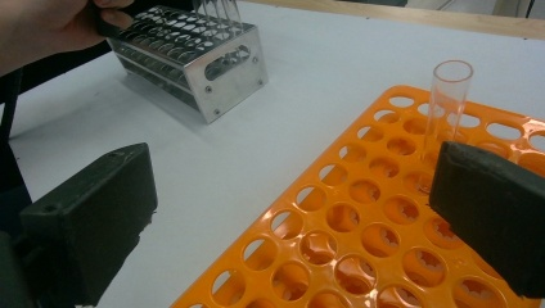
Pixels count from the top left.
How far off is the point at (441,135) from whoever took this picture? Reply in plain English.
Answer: About 5.8 inches from the camera.
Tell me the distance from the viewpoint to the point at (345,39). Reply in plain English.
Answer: Somewhere near 15.9 inches.
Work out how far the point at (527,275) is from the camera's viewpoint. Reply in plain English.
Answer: I'd estimate 2.5 inches.
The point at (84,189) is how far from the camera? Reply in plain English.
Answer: I'd say 2.4 inches.
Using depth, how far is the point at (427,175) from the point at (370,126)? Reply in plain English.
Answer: My estimate is 2.1 inches.
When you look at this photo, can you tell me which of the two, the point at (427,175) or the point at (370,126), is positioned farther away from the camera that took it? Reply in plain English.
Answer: The point at (370,126), it's more distant.
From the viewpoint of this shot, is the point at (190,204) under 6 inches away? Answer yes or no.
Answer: No
